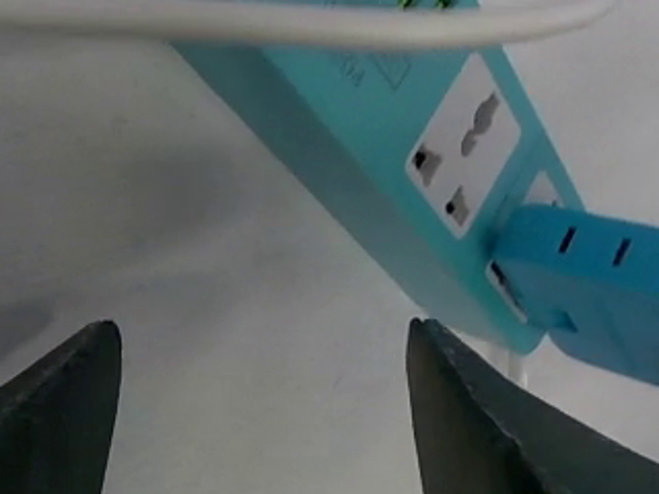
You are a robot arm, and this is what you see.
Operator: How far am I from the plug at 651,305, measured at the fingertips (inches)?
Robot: 3.3
